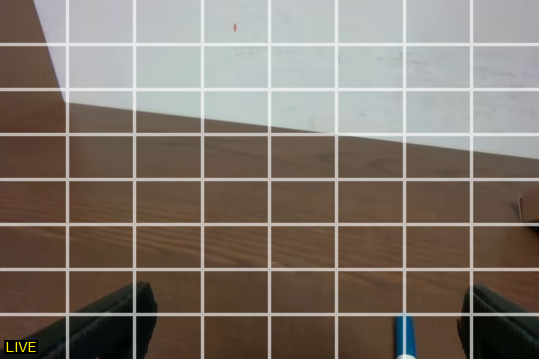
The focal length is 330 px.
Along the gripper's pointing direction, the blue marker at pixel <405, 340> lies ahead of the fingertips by 109 mm.
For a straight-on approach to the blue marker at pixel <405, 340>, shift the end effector 80 mm right and 153 mm down.
